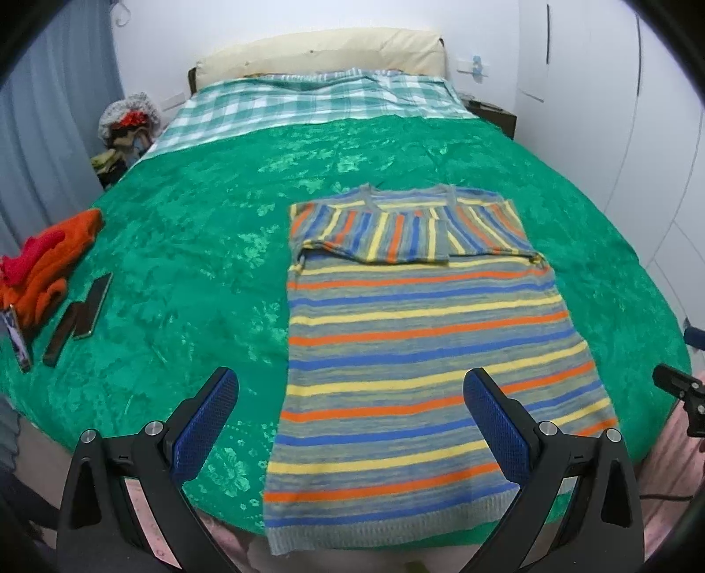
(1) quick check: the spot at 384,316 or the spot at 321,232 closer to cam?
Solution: spot at 384,316
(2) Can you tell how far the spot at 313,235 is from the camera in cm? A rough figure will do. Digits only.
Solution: 40
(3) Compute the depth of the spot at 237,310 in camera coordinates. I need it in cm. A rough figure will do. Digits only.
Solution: 32
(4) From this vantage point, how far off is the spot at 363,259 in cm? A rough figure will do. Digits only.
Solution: 35
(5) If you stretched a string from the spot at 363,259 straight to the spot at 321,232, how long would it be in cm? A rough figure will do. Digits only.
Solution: 9
